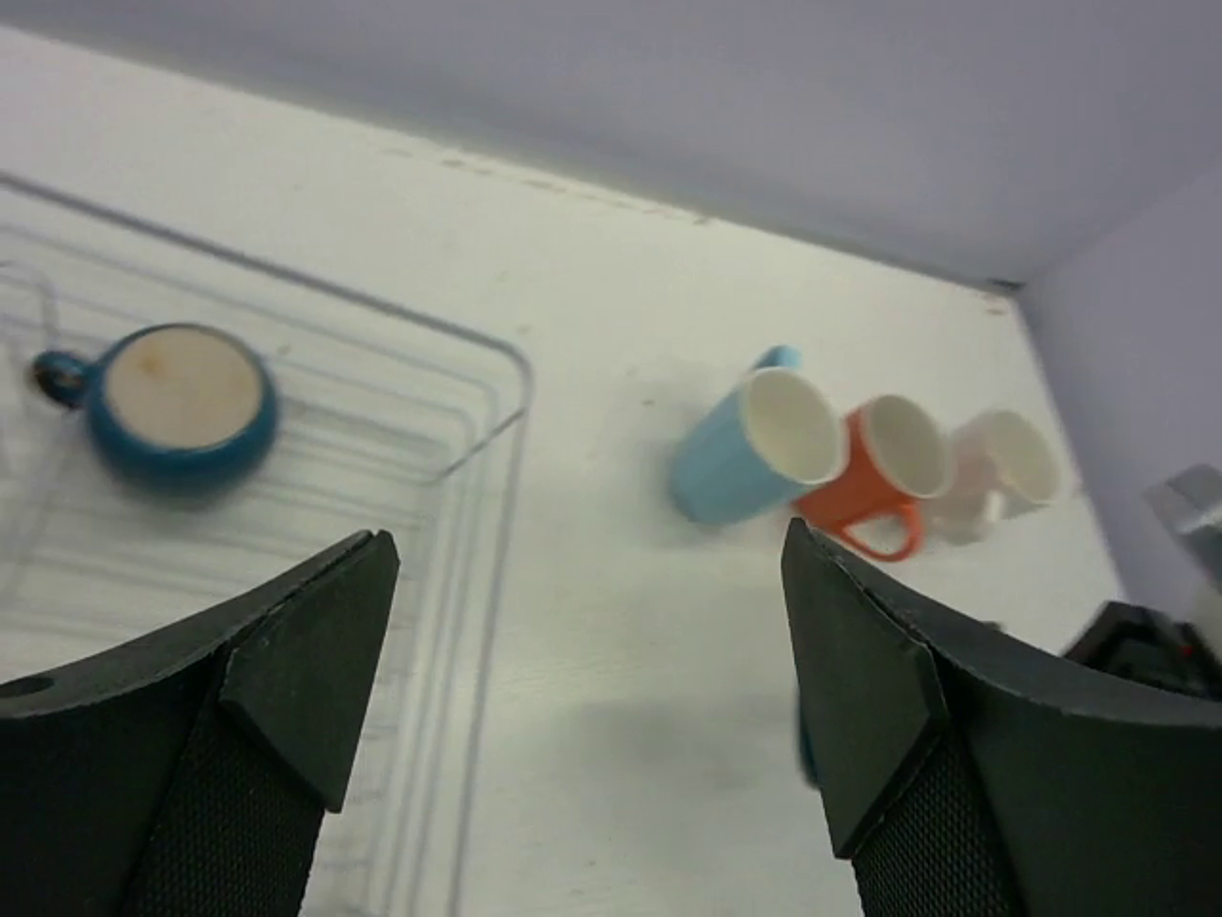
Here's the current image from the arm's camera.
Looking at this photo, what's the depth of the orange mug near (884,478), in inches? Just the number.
20.0
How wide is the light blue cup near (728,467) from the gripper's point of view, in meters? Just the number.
0.074
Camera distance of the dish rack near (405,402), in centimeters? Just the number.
47.6
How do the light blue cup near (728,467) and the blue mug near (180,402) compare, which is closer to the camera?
blue mug
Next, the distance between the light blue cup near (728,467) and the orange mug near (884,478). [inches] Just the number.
4.7
